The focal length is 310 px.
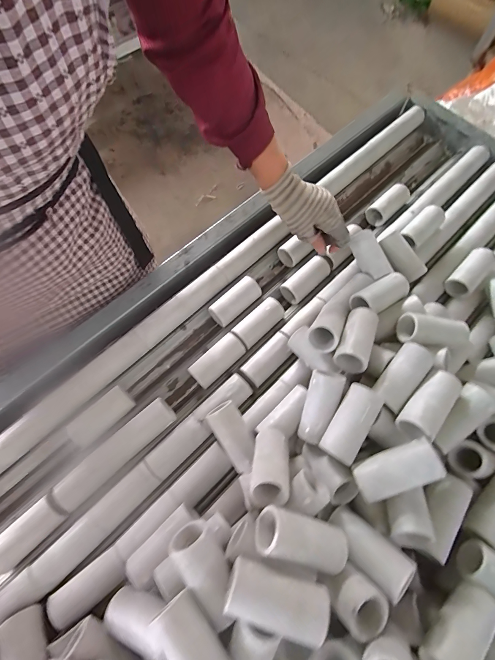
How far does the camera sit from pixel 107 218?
41.0 centimetres

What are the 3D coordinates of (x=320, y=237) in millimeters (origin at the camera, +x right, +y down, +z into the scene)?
(109, -139, 471)

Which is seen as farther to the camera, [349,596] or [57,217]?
[57,217]

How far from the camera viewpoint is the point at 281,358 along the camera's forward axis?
1.522 ft

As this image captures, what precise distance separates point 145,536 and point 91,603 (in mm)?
80

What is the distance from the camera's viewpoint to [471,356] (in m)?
0.46

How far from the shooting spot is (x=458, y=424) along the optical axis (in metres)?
0.37

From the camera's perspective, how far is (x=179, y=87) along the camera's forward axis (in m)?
0.35

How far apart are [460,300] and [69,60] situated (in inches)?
22.59

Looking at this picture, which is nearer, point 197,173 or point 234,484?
point 234,484

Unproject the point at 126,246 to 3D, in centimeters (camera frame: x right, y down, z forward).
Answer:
(-17.8, -12.3, 46.1)

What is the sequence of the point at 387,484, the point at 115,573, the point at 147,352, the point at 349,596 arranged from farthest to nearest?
the point at 147,352, the point at 115,573, the point at 387,484, the point at 349,596

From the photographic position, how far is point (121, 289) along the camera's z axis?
50.5cm

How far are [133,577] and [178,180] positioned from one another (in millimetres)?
1453

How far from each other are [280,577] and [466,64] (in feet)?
5.55

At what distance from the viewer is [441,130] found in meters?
0.63

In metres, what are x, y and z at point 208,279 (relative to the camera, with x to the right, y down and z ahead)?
(-0.061, -0.079, 0.496)

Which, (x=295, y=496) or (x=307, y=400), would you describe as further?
(x=307, y=400)

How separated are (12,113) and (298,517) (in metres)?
0.38

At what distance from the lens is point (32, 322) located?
44.3cm

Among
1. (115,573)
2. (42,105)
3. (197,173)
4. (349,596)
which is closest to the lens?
(42,105)

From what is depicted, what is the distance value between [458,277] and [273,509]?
43.3cm

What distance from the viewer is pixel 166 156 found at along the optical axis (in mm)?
1450
